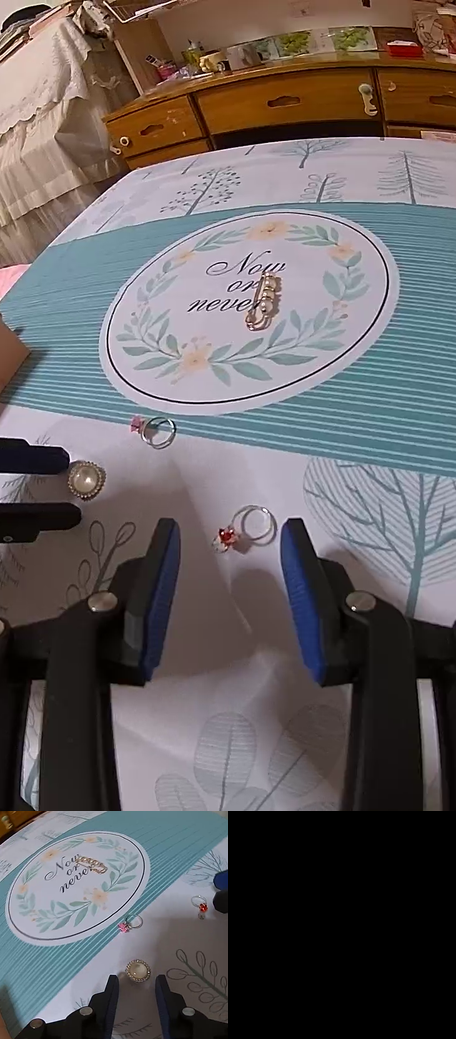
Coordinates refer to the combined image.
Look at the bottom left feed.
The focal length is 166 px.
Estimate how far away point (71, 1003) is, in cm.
12.4
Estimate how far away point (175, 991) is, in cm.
12.6
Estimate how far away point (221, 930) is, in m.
0.146
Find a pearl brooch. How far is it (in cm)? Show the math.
Pixel: (138, 971)
Opposite edges: (129, 962), (147, 979)
Span in pixels = √((147 - 129)² + (979 - 962)²) = 25 px
Actual span ≈ 2.0 cm
Distance = focal length · actual span / span in pixels = 166 · 2.0 / 25 = 13.3 cm
